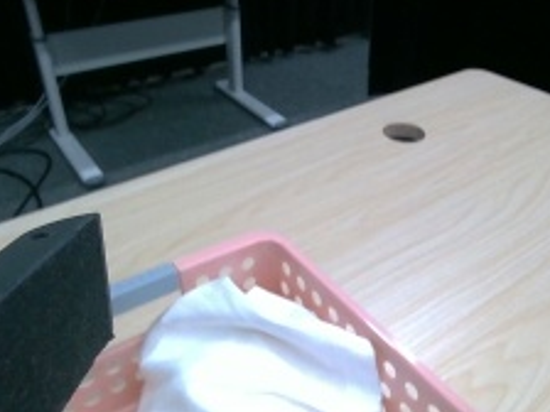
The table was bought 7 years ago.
Prompt: Is point (330, 8) more remote from the camera than point (219, 317)? Format: JSON
Response: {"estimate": true}

Prompt: Could you estimate how far point (398, 327) is from the camera? Measure in m. Roughly is fine. Format: JSON
Response: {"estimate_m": 0.4}

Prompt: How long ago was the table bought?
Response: 7 years ago

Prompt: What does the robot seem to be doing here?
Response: Handling cloth at a basket

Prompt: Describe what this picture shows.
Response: A pink basket with round holes holds a white cloth on a light wood-grain table, with a dark gripper part at the left and a metal-legged stand on the floor behind.

Prompt: Distance from point (18, 99) to the cloth at (256, 403)? Measure in m. Roughly is fine. Format: JSON
Response: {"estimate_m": 2.3}

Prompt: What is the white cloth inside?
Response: A pink basket

Prompt: Could you estimate how far point (18, 99) is from the camera? Measure in m. Roughly is fine. Format: JSON
Response: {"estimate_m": 2.3}

